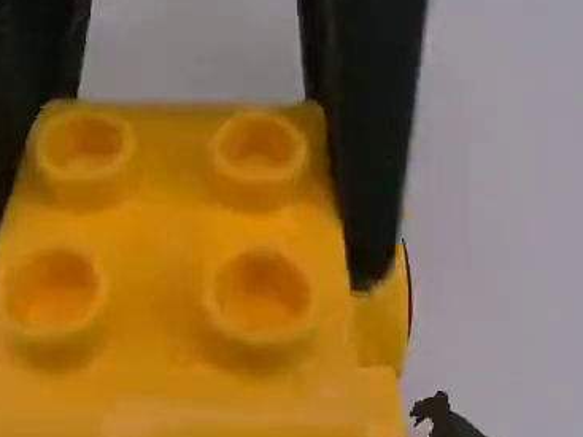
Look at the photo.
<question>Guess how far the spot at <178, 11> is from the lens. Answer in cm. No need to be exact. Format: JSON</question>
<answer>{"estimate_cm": 18}</answer>
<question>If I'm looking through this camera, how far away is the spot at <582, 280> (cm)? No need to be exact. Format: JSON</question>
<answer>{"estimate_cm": 13}</answer>
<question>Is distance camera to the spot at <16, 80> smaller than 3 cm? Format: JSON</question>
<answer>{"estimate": false}</answer>
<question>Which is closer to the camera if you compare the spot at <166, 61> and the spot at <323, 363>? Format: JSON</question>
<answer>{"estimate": "spot at <323, 363>"}</answer>
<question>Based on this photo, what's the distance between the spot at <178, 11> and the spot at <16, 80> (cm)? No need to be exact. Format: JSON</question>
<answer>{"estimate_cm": 13}</answer>
